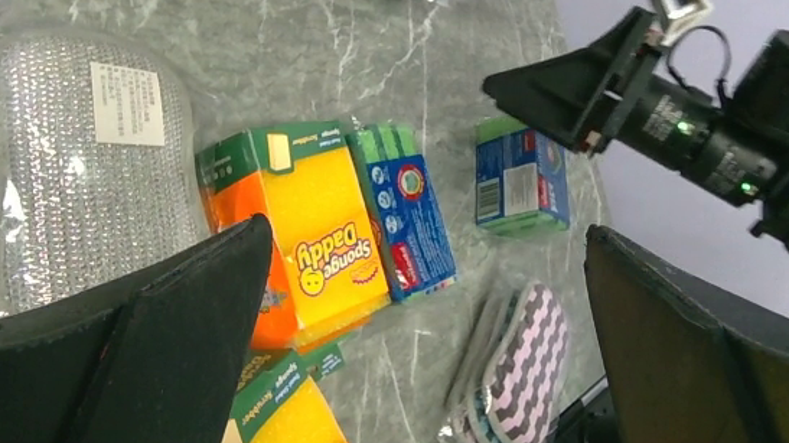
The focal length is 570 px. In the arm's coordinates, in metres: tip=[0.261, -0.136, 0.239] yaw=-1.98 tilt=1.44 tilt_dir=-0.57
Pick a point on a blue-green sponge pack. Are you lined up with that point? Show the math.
Blue-green sponge pack: pixel (522, 185)
Where the gripper would land, going straight down: (81, 333)
Gap right in the image ~ 0.329 m
Gap up in the image ~ 0.192 m
Image right, in the arm's axes = (cos(yaw), sin(yaw)) = (cos(-1.98), sin(-1.98)) = (-0.398, -0.917)
Image up, in the arm's axes = (-sin(yaw), cos(yaw)) = (0.917, -0.398)
Move = gap right * image right + gap up * image up = 0.329 * (-0.398, -0.917) + 0.192 * (0.917, -0.398) = (0.045, -0.378) m
Target = tip + move = (0.261, -0.136) + (0.045, -0.378) = (0.306, -0.514) m
Distance to move = sqrt(0.045**2 + (-0.378)**2) = 0.381 m
Lined up (within 0.02 m)? 0.381 >= 0.02, so no
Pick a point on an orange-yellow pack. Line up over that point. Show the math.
Orange-yellow pack: pixel (287, 172)
Where the gripper would land, going straight down: (81, 333)
Gap right in the image ~ 0.057 m
Gap up in the image ~ 0.091 m
Image right, in the arm's axes = (cos(yaw), sin(yaw)) = (cos(-1.98), sin(-1.98)) = (-0.398, -0.917)
Image up, in the arm's axes = (-sin(yaw), cos(yaw)) = (0.917, -0.398)
Move = gap right * image right + gap up * image up = 0.057 * (-0.398, -0.917) + 0.091 * (0.917, -0.398) = (0.061, -0.088) m
Target = tip + move = (0.261, -0.136) + (0.061, -0.088) = (0.322, -0.224) m
Distance to move = sqrt(0.061**2 + (-0.088)**2) = 0.107 m
Lined up before moving (within 0.02 m)? 0.107 >= 0.02, so no
